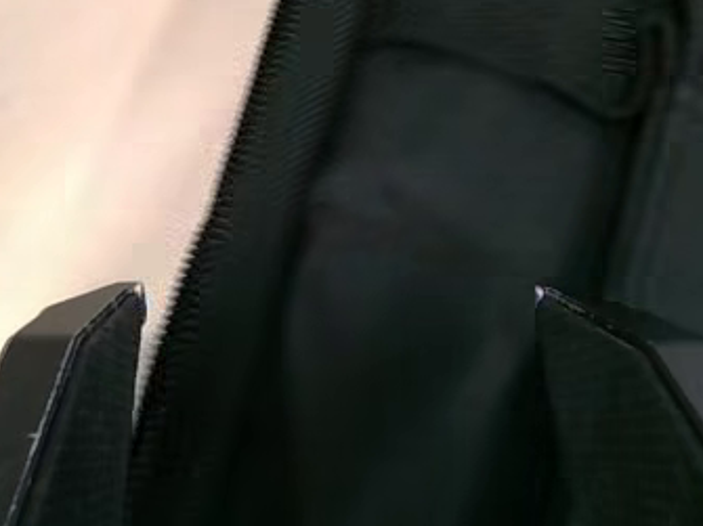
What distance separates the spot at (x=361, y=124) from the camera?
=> 0.113m
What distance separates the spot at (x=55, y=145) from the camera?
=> 0.127m
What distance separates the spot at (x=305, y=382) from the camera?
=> 0.100m
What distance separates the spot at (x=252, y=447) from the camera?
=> 0.096m
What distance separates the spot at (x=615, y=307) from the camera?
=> 0.090m
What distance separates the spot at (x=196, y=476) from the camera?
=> 0.093m
